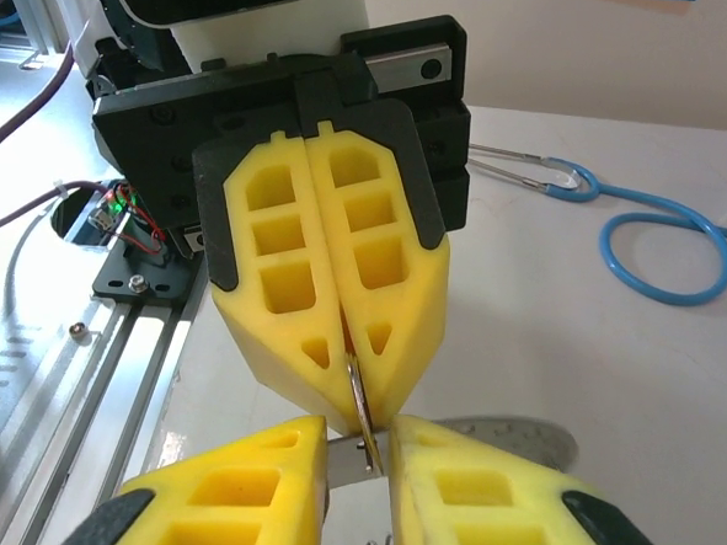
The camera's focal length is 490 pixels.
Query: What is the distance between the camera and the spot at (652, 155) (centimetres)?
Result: 56.4 cm
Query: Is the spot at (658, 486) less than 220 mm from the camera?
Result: no
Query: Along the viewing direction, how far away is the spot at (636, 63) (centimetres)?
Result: 61.5 cm
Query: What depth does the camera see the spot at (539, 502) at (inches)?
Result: 2.4 in
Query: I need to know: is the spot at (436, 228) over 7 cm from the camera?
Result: yes
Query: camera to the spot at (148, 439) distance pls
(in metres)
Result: 0.288 m
